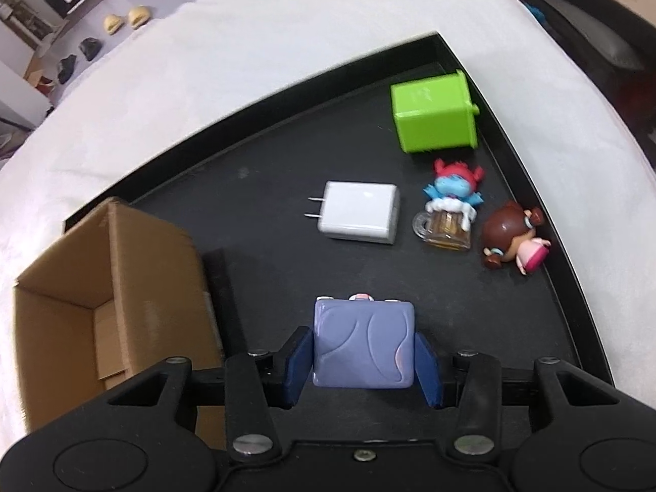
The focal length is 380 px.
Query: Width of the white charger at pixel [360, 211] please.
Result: A gripper closing on the white charger at pixel [360, 211] needs an opening of about 5.2 cm.
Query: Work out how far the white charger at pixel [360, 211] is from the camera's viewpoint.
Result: The photo places the white charger at pixel [360, 211] at a depth of 24.5 cm.
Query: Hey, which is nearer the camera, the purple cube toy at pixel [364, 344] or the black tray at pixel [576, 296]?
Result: Checking the purple cube toy at pixel [364, 344] against the black tray at pixel [576, 296], the one with less depth is the purple cube toy.
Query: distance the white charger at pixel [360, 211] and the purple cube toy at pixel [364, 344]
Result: The direct distance between the white charger at pixel [360, 211] and the purple cube toy at pixel [364, 344] works out to 12.9 cm.
